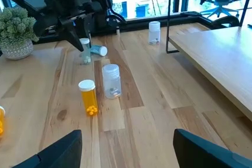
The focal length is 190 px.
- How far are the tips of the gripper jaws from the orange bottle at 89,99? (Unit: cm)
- 22 cm.
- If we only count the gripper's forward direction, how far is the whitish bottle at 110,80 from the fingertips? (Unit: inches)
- 10 in.
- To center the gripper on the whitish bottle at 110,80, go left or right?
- Left.
